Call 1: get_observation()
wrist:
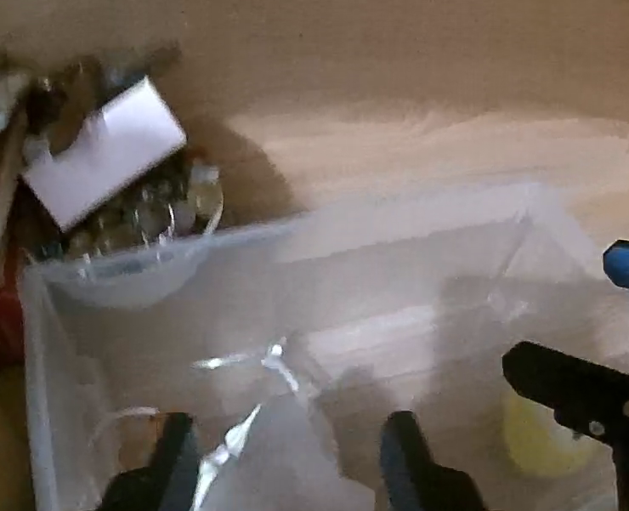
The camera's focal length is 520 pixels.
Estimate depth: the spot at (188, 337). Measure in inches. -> 9.4
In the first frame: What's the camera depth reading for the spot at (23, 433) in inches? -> 7.8
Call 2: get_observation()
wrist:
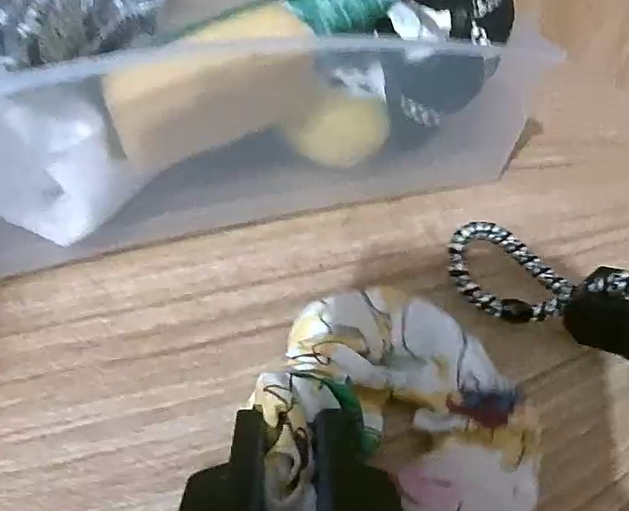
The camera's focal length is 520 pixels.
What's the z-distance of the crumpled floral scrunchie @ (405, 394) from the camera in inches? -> 5.2
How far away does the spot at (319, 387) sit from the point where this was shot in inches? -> 5.0
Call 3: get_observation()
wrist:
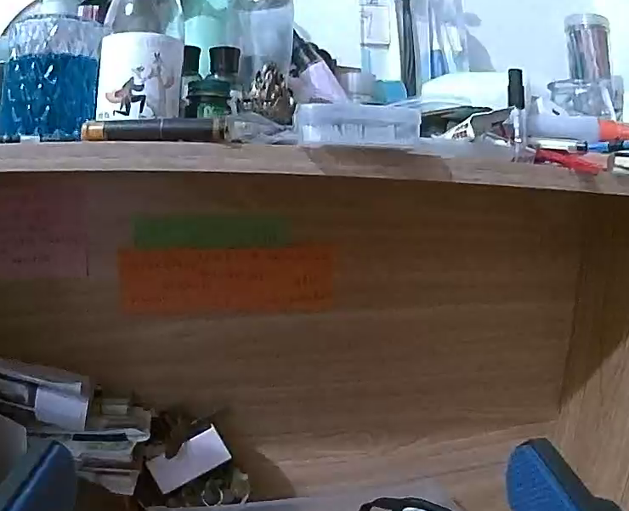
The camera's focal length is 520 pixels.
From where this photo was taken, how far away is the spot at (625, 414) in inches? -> 19.3
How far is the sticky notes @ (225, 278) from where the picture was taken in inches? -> 19.2
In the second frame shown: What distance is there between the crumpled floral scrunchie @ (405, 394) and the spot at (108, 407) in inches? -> 3.2
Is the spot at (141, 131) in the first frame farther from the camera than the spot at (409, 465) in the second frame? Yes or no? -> Yes.
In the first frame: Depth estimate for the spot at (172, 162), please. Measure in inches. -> 10.3
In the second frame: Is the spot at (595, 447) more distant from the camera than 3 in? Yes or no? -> Yes.
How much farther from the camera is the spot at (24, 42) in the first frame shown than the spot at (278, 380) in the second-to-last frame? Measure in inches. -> 4.0
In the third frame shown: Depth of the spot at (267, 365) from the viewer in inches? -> 20.0
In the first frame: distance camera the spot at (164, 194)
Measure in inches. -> 9.7
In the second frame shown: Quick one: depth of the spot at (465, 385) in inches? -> 5.2
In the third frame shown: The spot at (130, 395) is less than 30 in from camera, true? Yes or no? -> Yes.
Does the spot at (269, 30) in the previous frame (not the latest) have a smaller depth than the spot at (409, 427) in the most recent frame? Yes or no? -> Yes.
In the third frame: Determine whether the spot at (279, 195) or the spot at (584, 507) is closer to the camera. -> spot at (584, 507)
